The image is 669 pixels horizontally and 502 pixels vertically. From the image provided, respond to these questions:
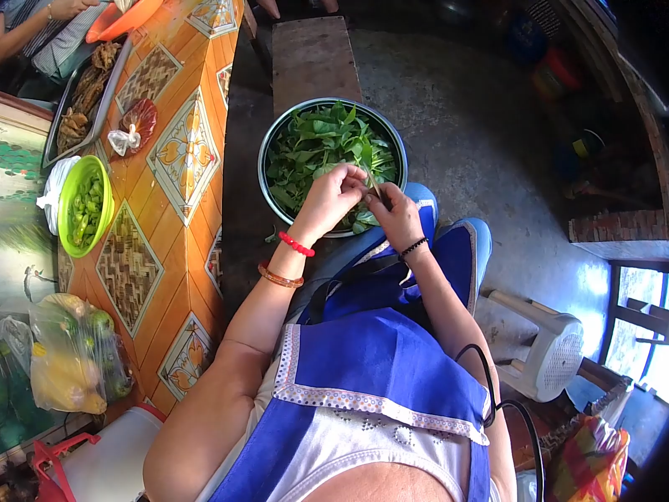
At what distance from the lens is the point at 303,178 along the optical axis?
47.2 centimetres

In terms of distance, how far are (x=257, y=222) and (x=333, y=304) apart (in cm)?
74.7

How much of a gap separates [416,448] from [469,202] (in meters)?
1.053

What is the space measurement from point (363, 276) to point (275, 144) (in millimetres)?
326

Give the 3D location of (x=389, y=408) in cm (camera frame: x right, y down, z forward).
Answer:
(4.6, 12.1, 17.0)

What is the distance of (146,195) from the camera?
1.035 feet

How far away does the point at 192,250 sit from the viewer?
0.331 m

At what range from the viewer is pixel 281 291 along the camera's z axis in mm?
356

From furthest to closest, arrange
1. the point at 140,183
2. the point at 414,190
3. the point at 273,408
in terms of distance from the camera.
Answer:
the point at 414,190
the point at 140,183
the point at 273,408

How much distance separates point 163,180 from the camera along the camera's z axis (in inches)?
12.37

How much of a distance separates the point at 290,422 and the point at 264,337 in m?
0.188

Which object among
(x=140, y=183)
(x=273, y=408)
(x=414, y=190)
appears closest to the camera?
(x=273, y=408)

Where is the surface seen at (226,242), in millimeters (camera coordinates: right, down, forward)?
(-460, -40, 1035)

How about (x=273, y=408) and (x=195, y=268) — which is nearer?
(x=273, y=408)

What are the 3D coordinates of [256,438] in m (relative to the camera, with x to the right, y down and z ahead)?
(-0.050, 0.130, 0.137)

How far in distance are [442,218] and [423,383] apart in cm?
91.1

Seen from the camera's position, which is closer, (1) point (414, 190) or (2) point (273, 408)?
(2) point (273, 408)

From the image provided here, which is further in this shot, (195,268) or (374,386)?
(195,268)

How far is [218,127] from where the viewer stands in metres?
0.389

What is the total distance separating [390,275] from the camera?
1.445 ft

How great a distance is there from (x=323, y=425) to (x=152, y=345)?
0.328 m

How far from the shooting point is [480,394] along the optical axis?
215 millimetres

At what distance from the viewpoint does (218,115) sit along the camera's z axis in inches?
15.23
